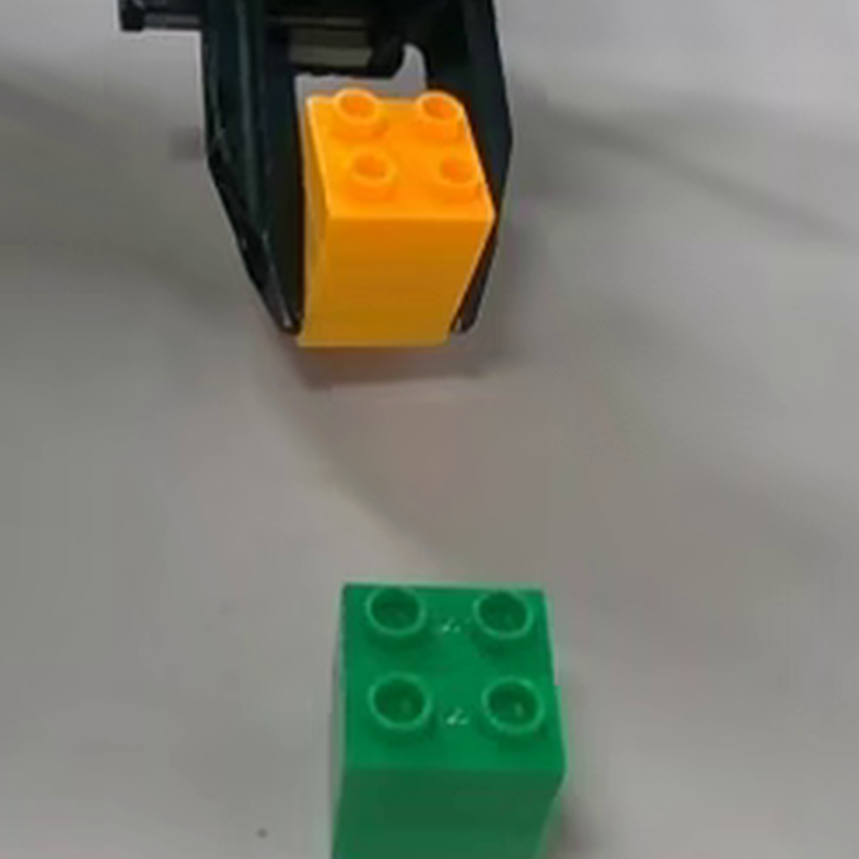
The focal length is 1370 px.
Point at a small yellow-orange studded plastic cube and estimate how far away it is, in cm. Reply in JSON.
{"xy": [400, 209], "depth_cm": 24.0}
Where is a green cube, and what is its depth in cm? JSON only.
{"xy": [445, 677], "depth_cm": 18.7}
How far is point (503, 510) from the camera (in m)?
0.258
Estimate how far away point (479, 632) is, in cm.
18.8
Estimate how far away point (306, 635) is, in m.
0.237
